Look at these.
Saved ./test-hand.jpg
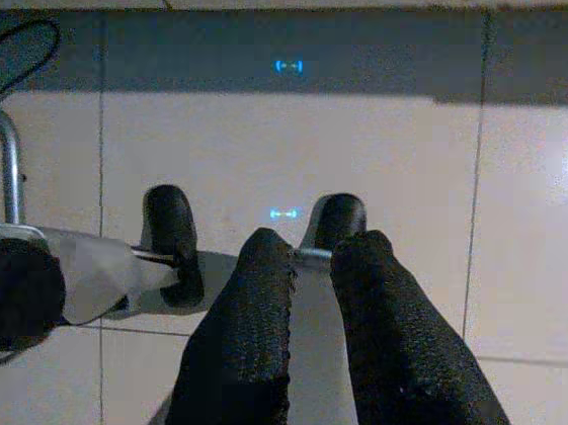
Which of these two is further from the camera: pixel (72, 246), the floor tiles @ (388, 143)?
I think the floor tiles @ (388, 143).
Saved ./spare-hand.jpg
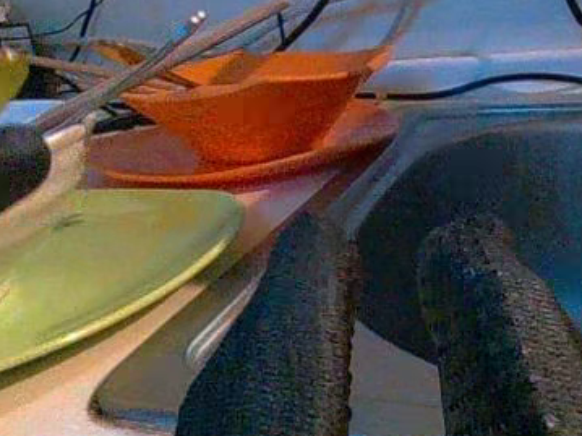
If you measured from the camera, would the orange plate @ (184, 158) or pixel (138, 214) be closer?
The nearer one is pixel (138, 214).
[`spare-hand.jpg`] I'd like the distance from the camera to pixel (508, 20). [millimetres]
The camera is 510 millimetres from pixel (508, 20).
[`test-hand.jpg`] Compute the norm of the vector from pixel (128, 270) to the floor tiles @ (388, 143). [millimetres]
Estimated: 376 millimetres.
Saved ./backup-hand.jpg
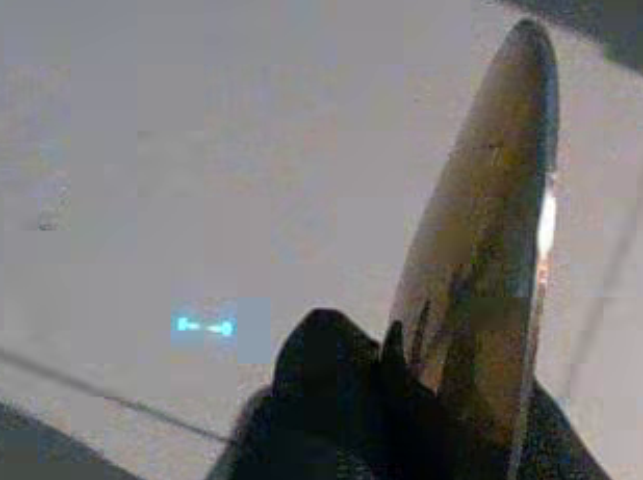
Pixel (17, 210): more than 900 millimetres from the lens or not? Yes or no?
no
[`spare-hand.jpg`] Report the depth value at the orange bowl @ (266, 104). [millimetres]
It's roughly 391 millimetres from the lens.
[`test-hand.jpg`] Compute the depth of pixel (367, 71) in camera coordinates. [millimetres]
Close to 570 millimetres.
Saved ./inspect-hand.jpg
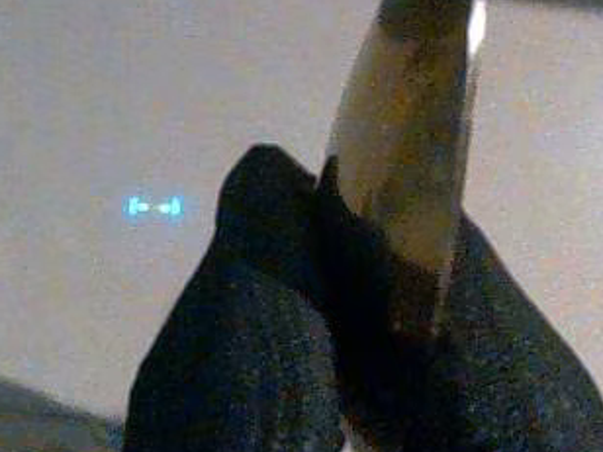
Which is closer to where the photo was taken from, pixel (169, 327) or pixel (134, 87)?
It's pixel (169, 327).
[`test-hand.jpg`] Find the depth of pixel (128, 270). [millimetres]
Approximately 430 millimetres.
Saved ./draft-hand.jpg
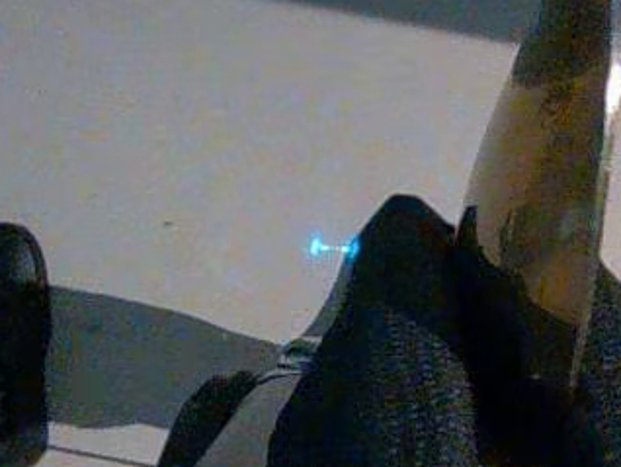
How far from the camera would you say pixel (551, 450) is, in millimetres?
63 millimetres from the camera.
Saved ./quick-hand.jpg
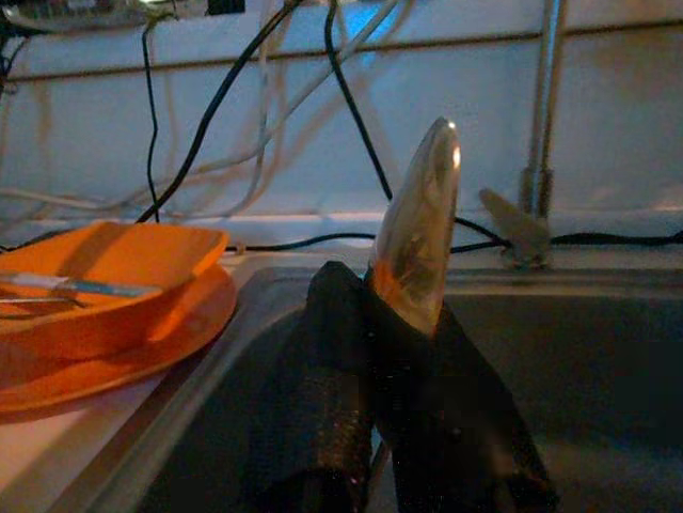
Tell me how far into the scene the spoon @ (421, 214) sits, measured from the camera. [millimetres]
The spoon @ (421, 214) sits about 71 millimetres away.
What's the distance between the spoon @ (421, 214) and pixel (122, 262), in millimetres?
The distance is about 357 millimetres.
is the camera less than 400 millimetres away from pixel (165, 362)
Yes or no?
yes
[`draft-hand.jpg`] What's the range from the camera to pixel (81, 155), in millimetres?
619 millimetres, roughly.
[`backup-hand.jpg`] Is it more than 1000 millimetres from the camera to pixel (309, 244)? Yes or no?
no
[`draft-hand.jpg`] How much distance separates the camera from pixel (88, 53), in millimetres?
The camera is 618 millimetres from pixel (88, 53).
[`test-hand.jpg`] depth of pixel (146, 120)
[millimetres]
Looks like 612 millimetres.
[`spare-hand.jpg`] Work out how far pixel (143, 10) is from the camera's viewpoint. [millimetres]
643 millimetres or so.
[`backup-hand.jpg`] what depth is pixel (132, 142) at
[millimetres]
Depth: 596 millimetres.
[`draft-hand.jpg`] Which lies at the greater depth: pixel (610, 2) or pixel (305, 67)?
Pixel (305, 67), it's more distant.
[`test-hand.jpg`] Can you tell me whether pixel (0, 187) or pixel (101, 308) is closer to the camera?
Going with pixel (101, 308).
